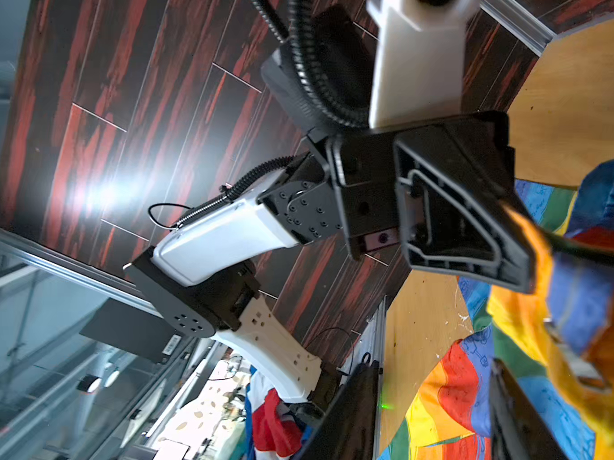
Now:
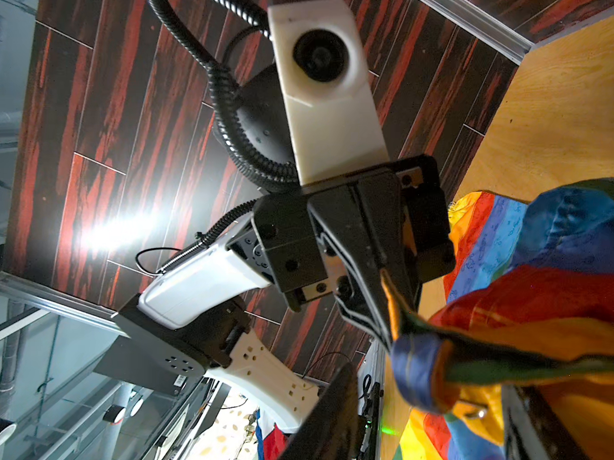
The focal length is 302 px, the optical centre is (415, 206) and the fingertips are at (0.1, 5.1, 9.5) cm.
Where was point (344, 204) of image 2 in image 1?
[438, 142]
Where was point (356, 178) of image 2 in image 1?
[439, 121]
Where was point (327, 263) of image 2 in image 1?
[405, 207]
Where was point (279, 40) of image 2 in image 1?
out of view
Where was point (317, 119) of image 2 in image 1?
[411, 50]
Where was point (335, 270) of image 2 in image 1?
[412, 215]
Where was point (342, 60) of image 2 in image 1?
out of view
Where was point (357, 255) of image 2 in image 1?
[469, 186]
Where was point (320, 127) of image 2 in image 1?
[411, 60]
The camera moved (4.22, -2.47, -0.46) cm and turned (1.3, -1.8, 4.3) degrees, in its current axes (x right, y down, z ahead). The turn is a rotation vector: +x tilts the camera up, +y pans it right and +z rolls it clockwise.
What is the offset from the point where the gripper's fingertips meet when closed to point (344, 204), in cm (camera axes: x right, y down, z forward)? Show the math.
Same point in image 1: (438, 142)
Lens distortion: small
With the camera's turn undone = (438, 142) rotated by (-1.3, 1.8, -4.3) degrees = (443, 147)
Disparity in x = 443 - 344 = 99 px
Pixels from centre = 443 - 415 = 28 px
Depth = (focal length · move right - pixels from centre · move ahead) / disparity = (302 · 4.22 - 28 · (-0.46)) / 99 = (1274.44 - (-12.88)) / 99 = 1287.32 / 99 = 13.0 cm
Right of the camera = (x - centre x) · depth / focal length = (344 - 415) · 13.0 / 302 = -3.1 cm
Down from the camera = (y - centre y) · depth / focal length = (204 - 206) · 13.0 / 302 = -0.1 cm
Offset = (right, down, depth) - fingertips = (-3.1, -0.1, 13.0) - (0.1, 5.1, 9.5) = (-3.2, -5.2, 3.5) cm
Between the fingers? no
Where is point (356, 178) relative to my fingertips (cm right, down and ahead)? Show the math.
Same point in image 1: (439, 121)
Lens distortion: small
With the camera's turn undone = (439, 121) rotated by (-1.3, 1.8, -4.3) degrees = (442, 126)
Disparity in x = 442 - 356 = 86 px
Pixels from centre = 442 - 415 = 27 px
Depth = (focal length · move right - pixels from centre · move ahead) / disparity = (302 · 4.22 - 27 · (-0.46)) / 86 = (1274.44 - (-12.42)) / 86 = 1286.86 / 86 = 15.0 cm
Right of the camera = (x - centre x) · depth / focal length = (356 - 415) · 15.0 / 302 = -2.9 cm
Down from the camera = (y - centre y) · depth / focal length = (178 - 206) · 15.0 / 302 = -1.4 cm
Offset = (right, down, depth) - fingertips = (-2.9, -1.4, 15.0) - (0.1, 5.1, 9.5) = (-3.0, -6.5, 5.5) cm
Between the fingers? no
